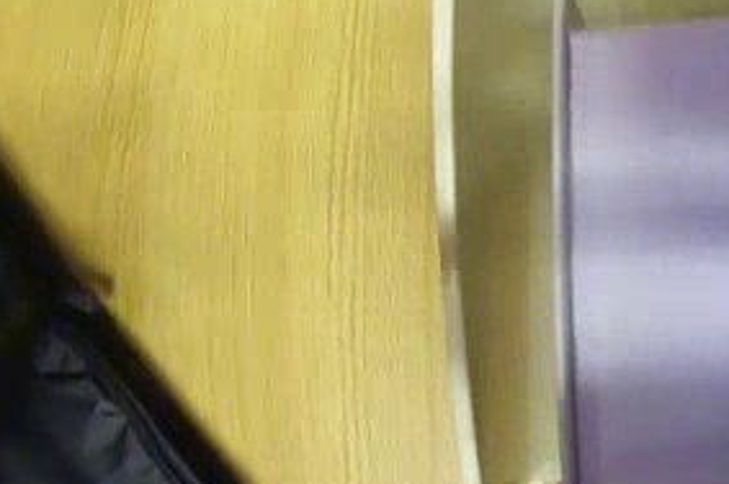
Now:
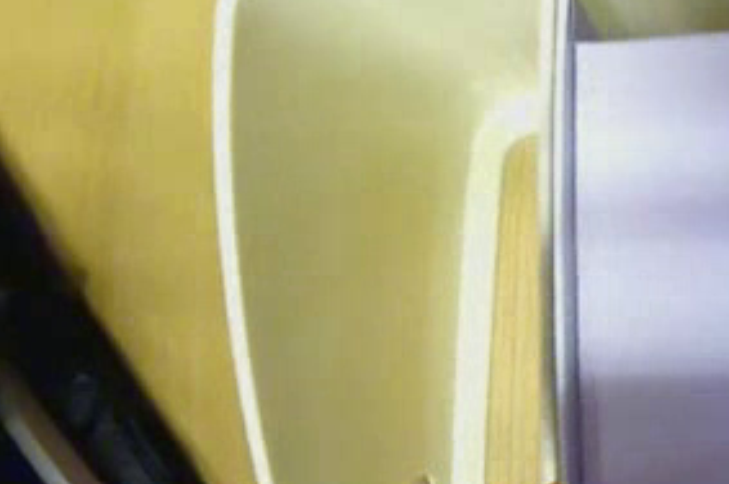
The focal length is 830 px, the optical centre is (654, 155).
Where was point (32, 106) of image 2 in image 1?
[25, 98]
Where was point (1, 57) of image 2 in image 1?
out of view
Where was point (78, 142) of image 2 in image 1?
[90, 135]
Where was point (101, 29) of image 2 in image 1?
[105, 16]
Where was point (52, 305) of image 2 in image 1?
[78, 314]
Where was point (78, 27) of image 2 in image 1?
[76, 14]
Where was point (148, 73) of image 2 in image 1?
[173, 57]
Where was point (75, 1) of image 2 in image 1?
out of view
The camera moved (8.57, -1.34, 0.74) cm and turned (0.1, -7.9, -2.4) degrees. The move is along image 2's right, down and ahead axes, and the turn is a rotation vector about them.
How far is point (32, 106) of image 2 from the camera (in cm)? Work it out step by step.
In image 1: (25, 98)
Lens distortion: too large to triangulate
Estimated depth ≈ 39.6 cm
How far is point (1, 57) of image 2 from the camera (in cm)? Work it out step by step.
In image 1: out of view, so can't triangulate
Estimated depth ≈ 40.8 cm
